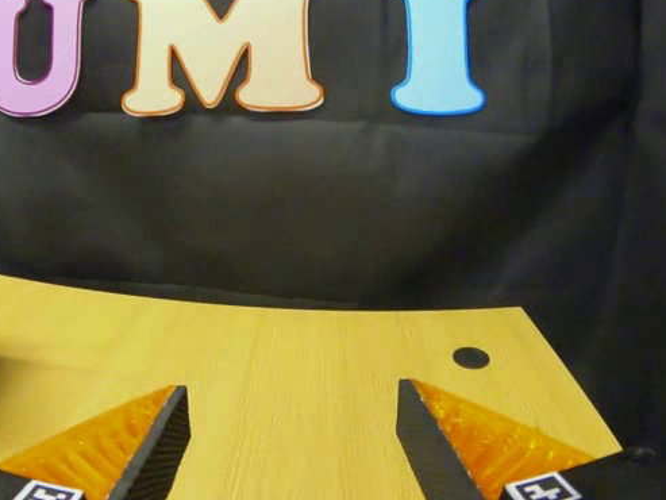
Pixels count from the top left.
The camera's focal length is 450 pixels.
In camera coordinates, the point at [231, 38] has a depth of twenty-five inches.
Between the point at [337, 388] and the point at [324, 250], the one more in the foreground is the point at [337, 388].
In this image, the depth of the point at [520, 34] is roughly twenty-five inches.
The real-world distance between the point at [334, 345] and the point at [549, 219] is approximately nineteen inches.
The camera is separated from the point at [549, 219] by thirty inches.
